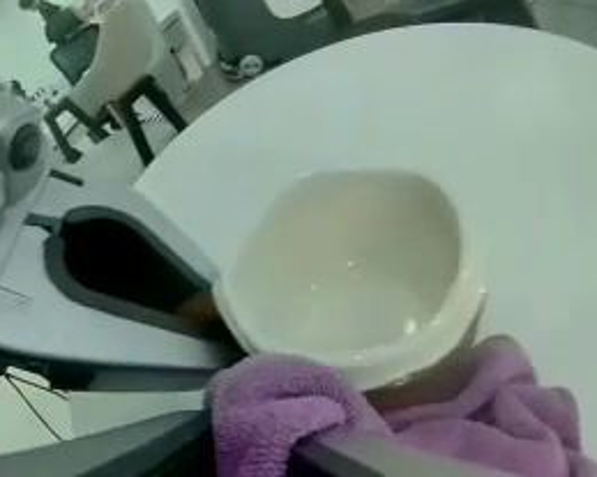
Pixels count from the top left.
(1) From where this photo was taken, how far away is the spot at (5, 326)? A rough figure will do.
Solution: around 77 mm
(2) From where this photo was taken, how far away is the spot at (187, 61)? A rough figure will do.
Solution: around 2519 mm
(3) From where this photo was taken, how far away is the spot at (19, 256)? A rough figure will do.
Solution: around 91 mm
(4) From where this photo was taken, how far away is the spot at (245, 422)? A rough figure will do.
Solution: around 86 mm
(5) From where this photo was taken, how far away is the spot at (210, 344)? A rough figure will do.
Solution: around 128 mm
